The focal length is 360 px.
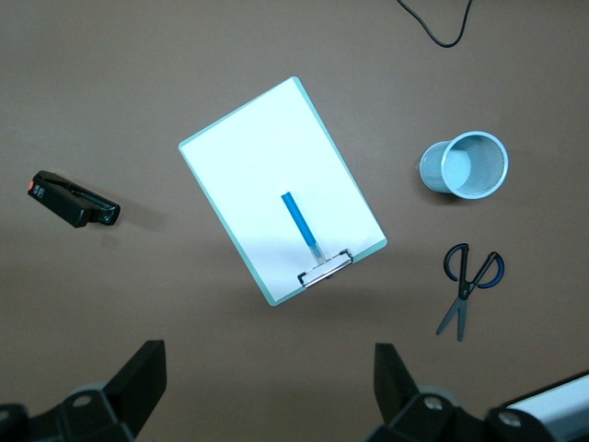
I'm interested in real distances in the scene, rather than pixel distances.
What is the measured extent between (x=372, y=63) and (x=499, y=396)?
1.939 ft

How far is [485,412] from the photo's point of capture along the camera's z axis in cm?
60.0

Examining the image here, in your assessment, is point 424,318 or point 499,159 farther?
point 424,318

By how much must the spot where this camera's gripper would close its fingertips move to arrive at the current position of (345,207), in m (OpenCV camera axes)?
(0.090, -0.084, 0.414)

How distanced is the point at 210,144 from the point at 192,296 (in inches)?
10.12

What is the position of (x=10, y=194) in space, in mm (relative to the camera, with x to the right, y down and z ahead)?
(-484, -47, 597)

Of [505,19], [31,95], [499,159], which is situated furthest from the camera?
[31,95]

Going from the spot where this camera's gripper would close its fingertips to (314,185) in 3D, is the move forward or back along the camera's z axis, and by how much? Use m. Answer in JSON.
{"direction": "forward", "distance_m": 0.412}

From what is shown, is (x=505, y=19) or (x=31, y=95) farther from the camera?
(x=31, y=95)

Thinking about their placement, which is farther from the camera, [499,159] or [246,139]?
[246,139]

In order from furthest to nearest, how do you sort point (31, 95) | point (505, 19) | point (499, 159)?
point (31, 95), point (505, 19), point (499, 159)

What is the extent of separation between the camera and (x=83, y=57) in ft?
1.874

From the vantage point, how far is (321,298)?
1.952 ft

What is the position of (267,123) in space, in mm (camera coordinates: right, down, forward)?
(-47, -158, 570)

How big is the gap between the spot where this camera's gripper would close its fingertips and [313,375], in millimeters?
489

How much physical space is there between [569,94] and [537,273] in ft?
0.936

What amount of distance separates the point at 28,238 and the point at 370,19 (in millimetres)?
671

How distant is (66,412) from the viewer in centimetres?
10.0

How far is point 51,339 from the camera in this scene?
61.9 centimetres

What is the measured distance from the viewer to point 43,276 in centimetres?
60.9

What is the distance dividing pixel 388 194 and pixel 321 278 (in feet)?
0.571

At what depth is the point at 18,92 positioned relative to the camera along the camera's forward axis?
580 millimetres

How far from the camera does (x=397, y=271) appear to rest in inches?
23.06

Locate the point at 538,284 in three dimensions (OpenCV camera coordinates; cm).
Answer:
(39.7, 10.2, 57.9)

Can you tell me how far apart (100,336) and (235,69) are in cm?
50.7

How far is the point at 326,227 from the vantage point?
58.1cm

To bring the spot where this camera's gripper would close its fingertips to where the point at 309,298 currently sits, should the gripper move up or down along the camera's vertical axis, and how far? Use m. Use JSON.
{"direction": "down", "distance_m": 0.067}
